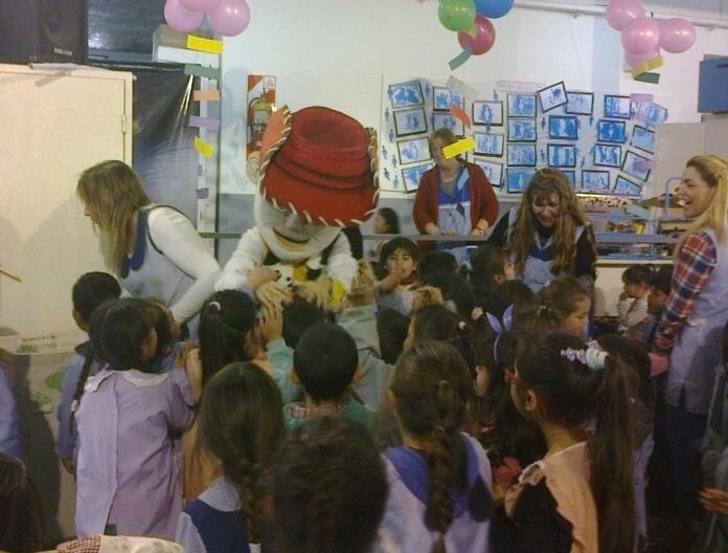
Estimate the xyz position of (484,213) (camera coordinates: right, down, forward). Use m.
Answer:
(0.77, -0.40, 5.65)

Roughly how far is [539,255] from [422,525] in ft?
6.42

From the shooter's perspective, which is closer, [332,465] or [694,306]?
[332,465]

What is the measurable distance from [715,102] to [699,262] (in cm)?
225

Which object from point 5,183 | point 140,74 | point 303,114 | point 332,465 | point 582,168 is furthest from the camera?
point 582,168

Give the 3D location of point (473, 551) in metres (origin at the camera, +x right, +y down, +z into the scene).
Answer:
(0.22, 0.55, 1.77)

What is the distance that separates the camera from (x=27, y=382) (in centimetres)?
322

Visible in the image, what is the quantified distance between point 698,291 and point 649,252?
2.34 m

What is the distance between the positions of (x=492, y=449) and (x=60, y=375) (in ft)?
5.88

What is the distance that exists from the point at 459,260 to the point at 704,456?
193 centimetres

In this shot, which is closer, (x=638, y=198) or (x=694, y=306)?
(x=694, y=306)

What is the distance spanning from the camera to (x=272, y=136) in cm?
268

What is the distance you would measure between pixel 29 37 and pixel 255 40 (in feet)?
10.5

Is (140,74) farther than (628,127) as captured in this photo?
No

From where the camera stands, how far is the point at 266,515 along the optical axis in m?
1.70

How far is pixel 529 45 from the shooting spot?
7.01m

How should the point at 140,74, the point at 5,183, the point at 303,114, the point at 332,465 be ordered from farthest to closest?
the point at 140,74
the point at 5,183
the point at 303,114
the point at 332,465

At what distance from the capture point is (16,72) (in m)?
3.20

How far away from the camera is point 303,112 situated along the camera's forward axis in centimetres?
269

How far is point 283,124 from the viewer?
104 inches

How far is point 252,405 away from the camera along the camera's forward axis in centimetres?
181

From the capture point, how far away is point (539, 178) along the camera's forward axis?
345cm

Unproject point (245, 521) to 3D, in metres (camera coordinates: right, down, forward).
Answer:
(-0.23, 0.47, 1.72)
